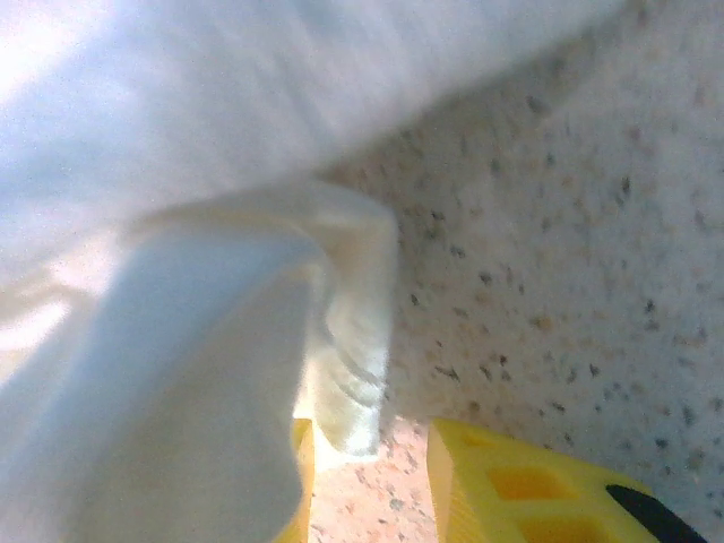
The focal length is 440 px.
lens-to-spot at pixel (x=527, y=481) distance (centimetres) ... 7
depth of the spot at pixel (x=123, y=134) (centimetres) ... 11
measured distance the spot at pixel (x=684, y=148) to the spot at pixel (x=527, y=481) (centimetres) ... 6
